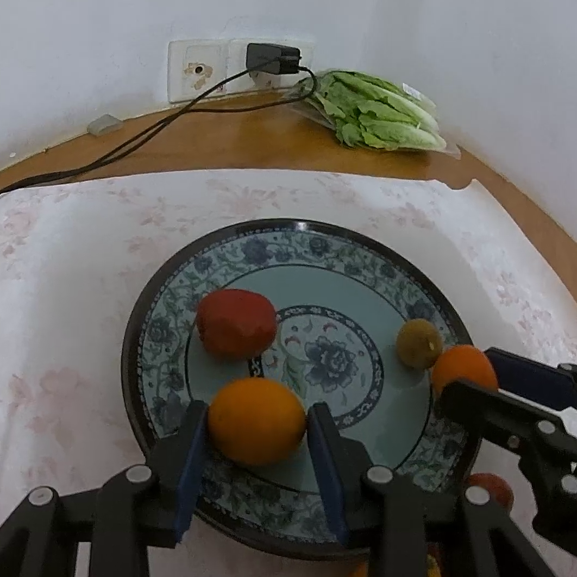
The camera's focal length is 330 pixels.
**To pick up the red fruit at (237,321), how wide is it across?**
3.3cm

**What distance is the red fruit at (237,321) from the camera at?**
13.2cm

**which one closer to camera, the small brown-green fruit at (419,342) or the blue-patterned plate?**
The small brown-green fruit

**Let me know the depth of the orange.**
11.1cm

